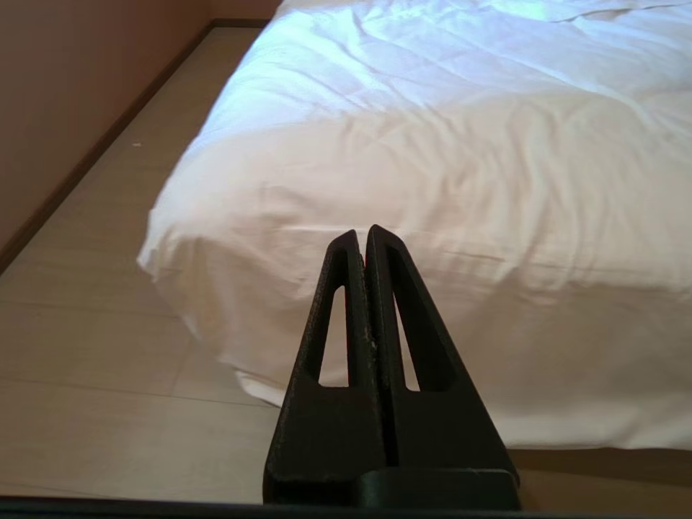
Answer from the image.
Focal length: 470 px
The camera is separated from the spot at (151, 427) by 86.4 cm.
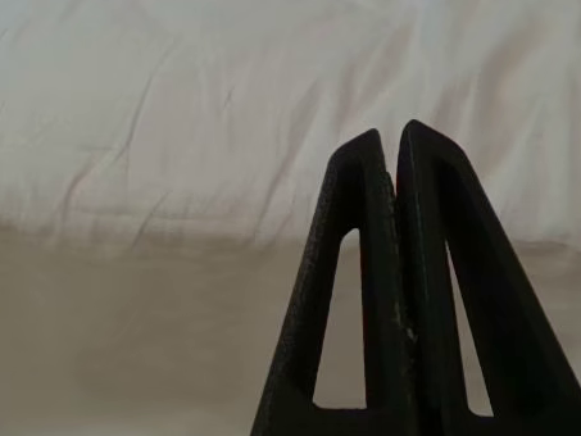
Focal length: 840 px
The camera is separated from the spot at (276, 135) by 42.0 cm.
